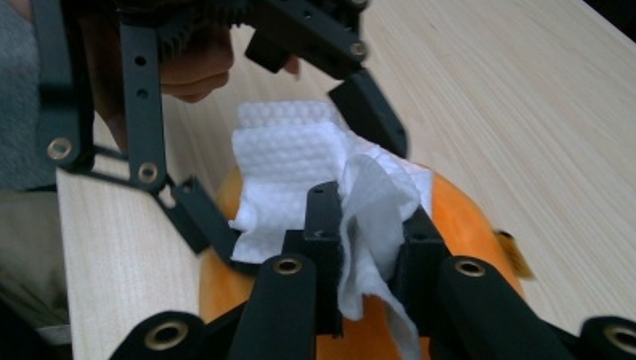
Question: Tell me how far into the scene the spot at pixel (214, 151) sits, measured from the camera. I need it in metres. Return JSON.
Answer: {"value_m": 0.237}

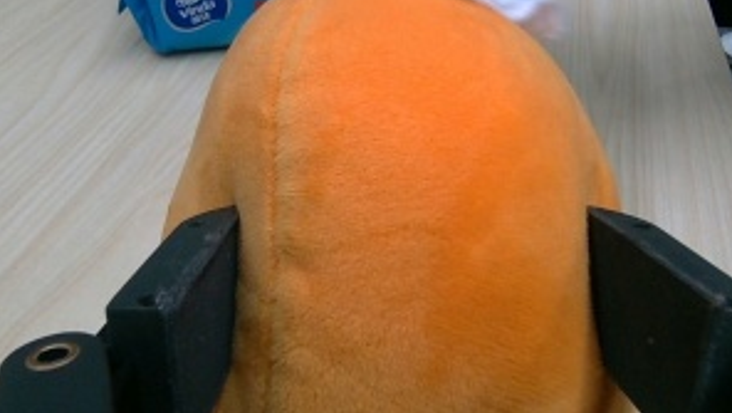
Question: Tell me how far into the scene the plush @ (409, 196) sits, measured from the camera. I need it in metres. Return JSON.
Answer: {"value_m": 0.076}

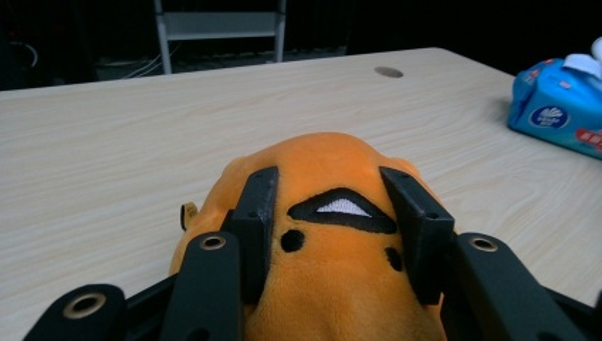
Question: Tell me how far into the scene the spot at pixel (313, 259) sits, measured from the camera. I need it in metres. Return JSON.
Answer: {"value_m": 0.079}

